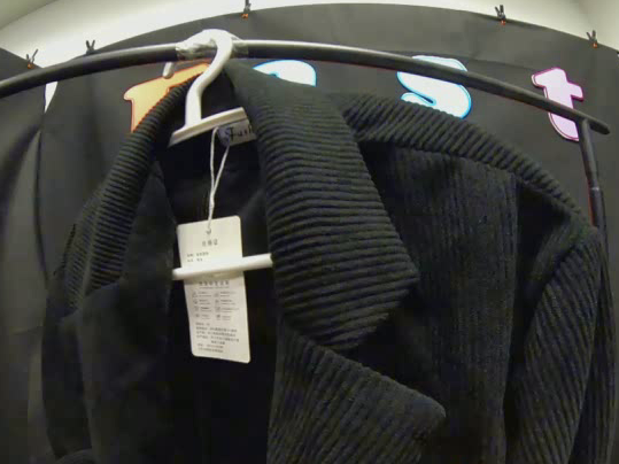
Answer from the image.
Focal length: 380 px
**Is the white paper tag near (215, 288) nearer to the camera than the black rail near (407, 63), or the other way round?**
white paper tag

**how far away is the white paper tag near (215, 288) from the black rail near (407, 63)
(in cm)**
25.9

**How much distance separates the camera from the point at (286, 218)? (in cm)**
13.1

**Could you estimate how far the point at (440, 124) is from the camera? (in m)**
0.154

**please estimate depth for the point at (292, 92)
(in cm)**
17.0

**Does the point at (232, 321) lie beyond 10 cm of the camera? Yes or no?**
yes

